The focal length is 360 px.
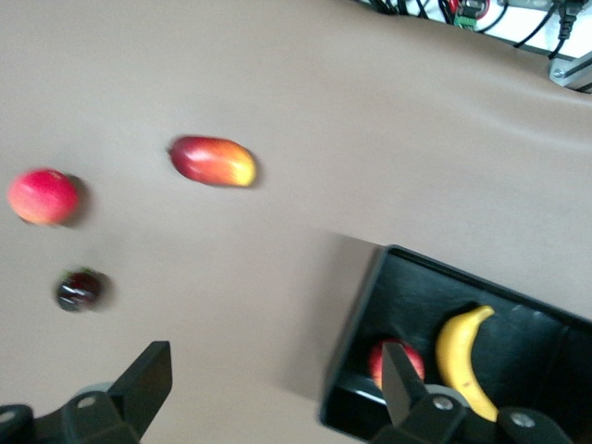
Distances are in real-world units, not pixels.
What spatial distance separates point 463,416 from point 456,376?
17.65 inches

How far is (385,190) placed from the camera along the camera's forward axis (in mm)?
521

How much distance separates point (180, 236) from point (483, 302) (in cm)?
45.8

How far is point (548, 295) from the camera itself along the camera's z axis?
1.696 ft

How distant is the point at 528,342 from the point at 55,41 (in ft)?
2.734

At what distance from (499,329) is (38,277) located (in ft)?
2.312

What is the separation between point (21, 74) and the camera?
1.770ft

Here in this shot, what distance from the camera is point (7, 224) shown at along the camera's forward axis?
0.553 m

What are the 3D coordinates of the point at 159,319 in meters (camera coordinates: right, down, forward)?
(-0.214, 0.144, 0.548)

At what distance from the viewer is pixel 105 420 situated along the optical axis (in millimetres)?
94

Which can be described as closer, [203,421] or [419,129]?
[419,129]

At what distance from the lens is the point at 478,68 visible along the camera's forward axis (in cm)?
50.6

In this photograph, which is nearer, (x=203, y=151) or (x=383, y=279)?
(x=203, y=151)

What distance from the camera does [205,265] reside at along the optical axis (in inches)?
21.24

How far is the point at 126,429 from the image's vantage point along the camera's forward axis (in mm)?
85

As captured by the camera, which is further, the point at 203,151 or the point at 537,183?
the point at 537,183

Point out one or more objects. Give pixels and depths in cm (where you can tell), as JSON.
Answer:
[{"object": "banana", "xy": [462, 357], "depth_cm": 48.6}, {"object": "apple", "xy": [376, 363]}, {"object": "small dark fruit", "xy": [80, 289], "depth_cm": 50.8}, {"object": "box", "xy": [356, 365], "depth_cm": 53.6}]

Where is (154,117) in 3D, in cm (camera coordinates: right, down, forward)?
(-21.6, -16.1, 53.3)
